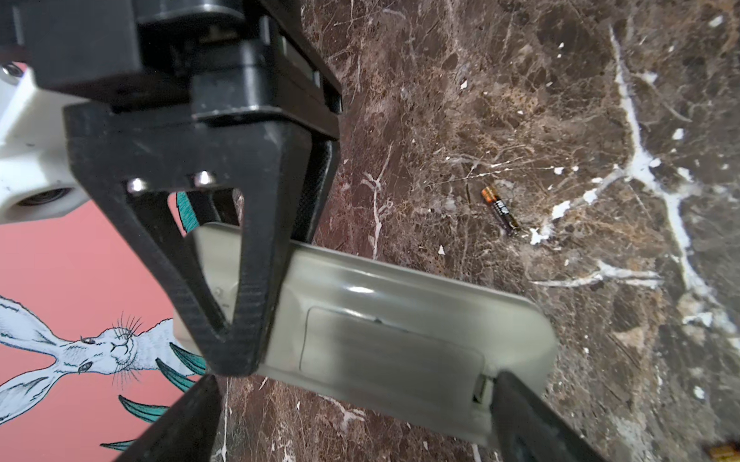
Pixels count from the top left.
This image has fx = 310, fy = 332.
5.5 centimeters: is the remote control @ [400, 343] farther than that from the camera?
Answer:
yes
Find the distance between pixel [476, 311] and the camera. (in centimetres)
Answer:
10 centimeters
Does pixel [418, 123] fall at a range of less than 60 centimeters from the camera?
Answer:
yes
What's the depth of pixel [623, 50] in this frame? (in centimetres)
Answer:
23 centimeters
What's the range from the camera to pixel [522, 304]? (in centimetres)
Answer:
10 centimeters
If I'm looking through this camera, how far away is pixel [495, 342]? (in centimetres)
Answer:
10 centimeters
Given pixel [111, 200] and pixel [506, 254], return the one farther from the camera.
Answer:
pixel [506, 254]
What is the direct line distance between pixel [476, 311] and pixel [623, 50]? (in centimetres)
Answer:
24 centimeters
